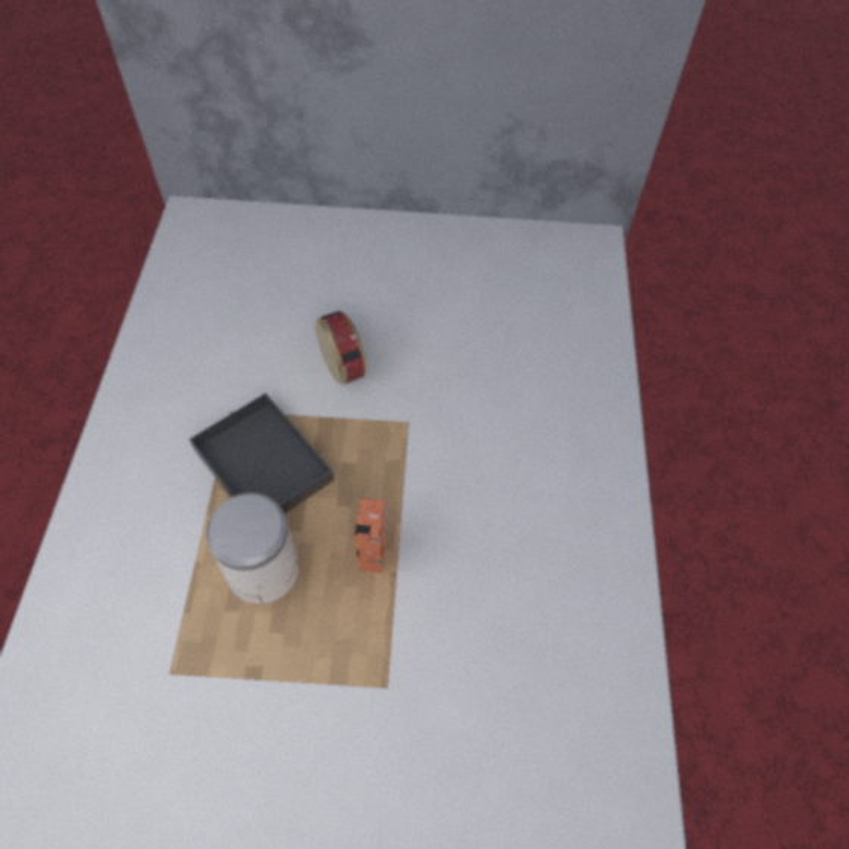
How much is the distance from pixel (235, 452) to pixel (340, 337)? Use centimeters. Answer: 17.9
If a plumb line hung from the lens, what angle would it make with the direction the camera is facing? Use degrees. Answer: 33
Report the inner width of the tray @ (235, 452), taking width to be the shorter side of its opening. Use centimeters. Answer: 9.9
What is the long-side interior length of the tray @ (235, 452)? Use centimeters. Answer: 13.0
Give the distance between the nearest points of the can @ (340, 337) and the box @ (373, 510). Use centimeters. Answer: 18.3
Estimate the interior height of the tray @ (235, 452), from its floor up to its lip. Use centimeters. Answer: 2.1
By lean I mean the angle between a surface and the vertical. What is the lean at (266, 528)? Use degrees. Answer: 90
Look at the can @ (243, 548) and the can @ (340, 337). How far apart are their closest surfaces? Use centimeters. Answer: 19.6
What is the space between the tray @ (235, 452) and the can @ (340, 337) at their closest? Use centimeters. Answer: 7.5
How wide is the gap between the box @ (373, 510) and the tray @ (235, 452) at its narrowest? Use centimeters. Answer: 7.6
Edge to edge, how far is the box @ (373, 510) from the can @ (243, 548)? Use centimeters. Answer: 6.3
